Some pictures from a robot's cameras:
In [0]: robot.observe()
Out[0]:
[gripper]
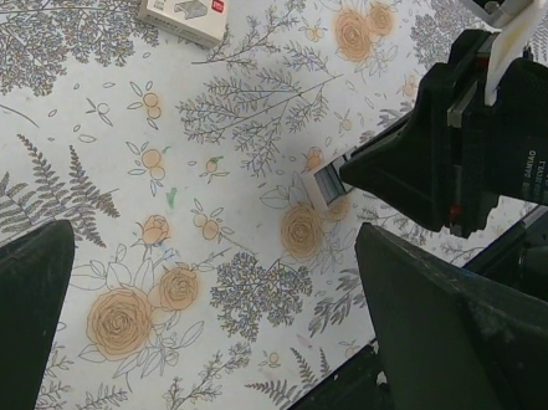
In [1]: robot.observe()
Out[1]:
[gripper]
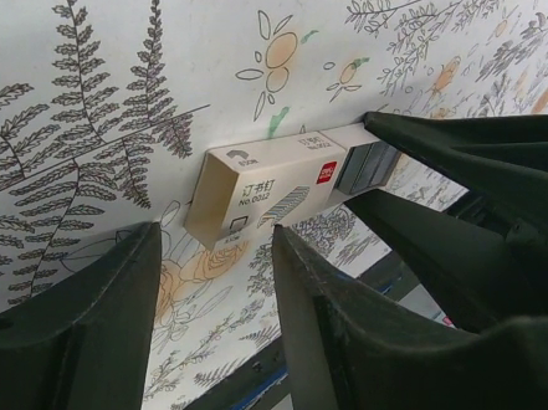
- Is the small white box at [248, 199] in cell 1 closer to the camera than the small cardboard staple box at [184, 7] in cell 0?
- Yes
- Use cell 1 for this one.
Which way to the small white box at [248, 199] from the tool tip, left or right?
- Right
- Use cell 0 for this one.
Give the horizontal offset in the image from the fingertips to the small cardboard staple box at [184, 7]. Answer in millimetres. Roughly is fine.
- Left: 22 mm
